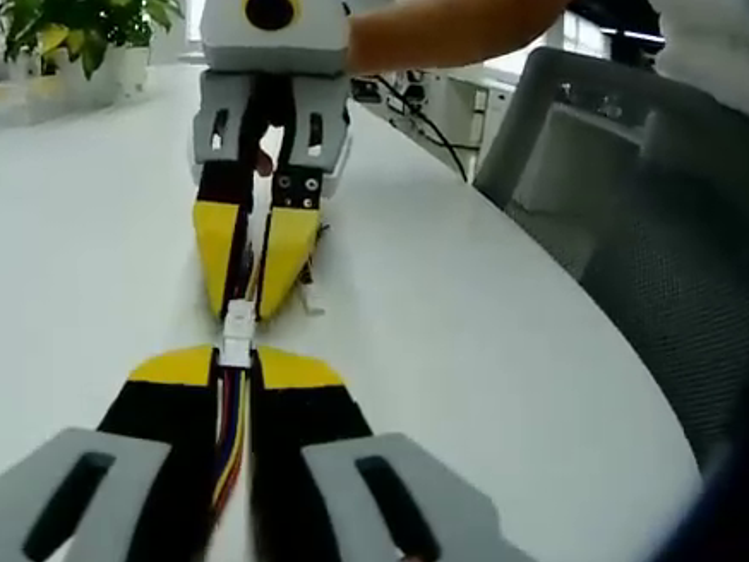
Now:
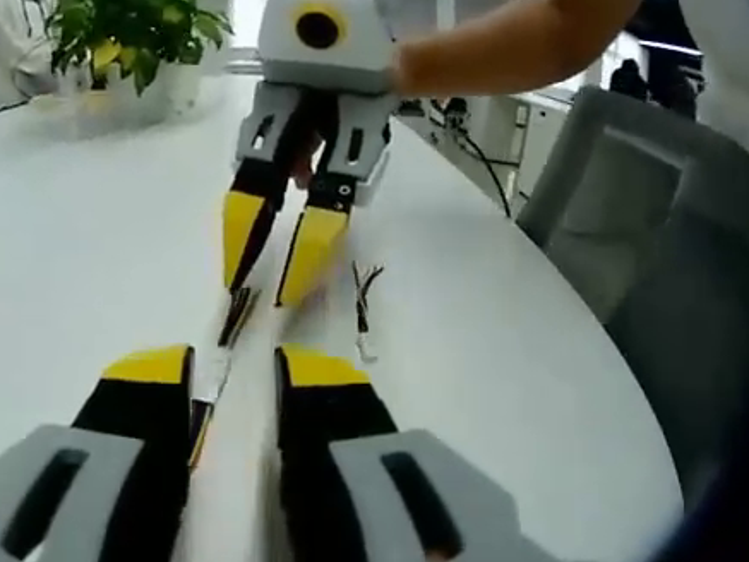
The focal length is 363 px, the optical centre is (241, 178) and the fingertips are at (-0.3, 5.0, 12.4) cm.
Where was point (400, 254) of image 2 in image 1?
[365, 237]
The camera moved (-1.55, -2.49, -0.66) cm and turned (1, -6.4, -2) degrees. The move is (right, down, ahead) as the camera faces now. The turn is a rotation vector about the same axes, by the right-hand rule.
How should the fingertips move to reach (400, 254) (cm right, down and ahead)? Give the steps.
Match in image 1: (365, 237)
Lens distortion: too large to triangulate
Depth: about 26.2 cm
Right of the camera: about 12.5 cm
Down from the camera: about 6.0 cm
Offset = (right, down, depth) - fingertips = (12.5, 6.0, 26.2) - (-0.3, 5.0, 12.4) = (12.8, 1.0, 13.8) cm
Would the fingertips close on that exact spot? no
